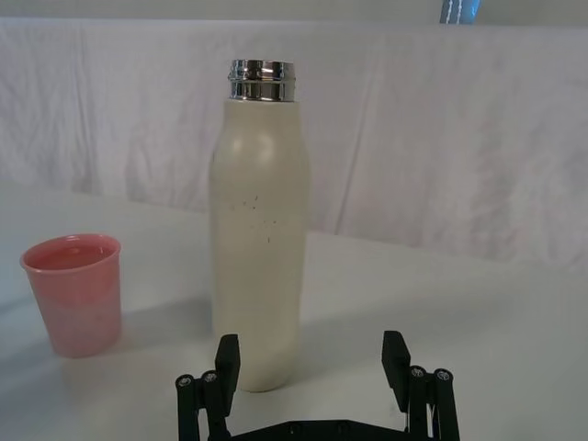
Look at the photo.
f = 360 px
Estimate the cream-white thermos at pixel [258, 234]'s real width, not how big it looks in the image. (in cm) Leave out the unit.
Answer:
6.3
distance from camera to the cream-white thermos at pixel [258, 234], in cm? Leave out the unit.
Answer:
22.0
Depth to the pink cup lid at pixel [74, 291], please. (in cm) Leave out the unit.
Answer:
26.1
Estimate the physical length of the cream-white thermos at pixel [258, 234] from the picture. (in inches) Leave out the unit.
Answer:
8.8
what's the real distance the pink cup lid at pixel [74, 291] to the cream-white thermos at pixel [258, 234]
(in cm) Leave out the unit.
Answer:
15.1
